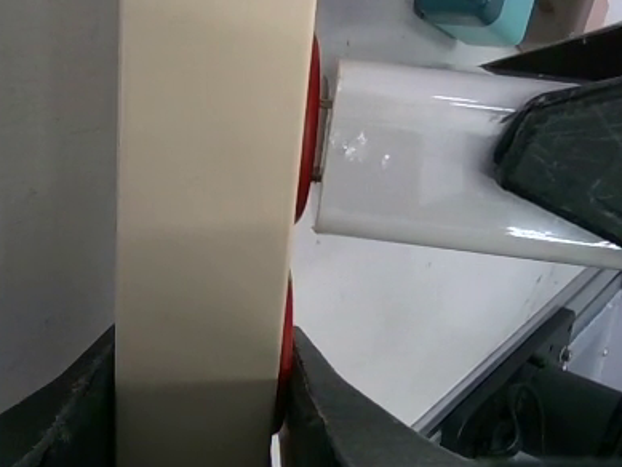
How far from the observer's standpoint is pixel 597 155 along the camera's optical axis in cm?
9.1

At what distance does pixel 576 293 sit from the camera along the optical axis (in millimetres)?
547

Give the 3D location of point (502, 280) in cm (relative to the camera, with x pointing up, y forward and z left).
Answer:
(-2.8, 39.0, -11.5)

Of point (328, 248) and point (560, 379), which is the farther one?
point (560, 379)

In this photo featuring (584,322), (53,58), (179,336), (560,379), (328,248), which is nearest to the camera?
(179,336)

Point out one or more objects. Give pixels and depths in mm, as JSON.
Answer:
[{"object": "cream socket", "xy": [200, 128], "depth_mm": 91}]

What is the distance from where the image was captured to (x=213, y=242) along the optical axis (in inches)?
3.84

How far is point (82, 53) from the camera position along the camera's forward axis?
0.417 ft

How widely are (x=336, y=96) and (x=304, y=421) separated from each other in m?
0.05

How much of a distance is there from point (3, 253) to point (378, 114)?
0.08 meters

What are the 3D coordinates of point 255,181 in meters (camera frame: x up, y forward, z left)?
(0.008, 0.096, 0.009)

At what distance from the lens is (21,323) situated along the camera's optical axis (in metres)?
0.13

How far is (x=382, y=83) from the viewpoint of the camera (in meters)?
0.10

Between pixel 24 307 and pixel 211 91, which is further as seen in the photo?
pixel 24 307

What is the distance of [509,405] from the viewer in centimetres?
42.2

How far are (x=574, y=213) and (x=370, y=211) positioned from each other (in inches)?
1.21

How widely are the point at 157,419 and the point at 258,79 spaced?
2.35 inches

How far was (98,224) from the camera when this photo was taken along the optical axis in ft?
0.47
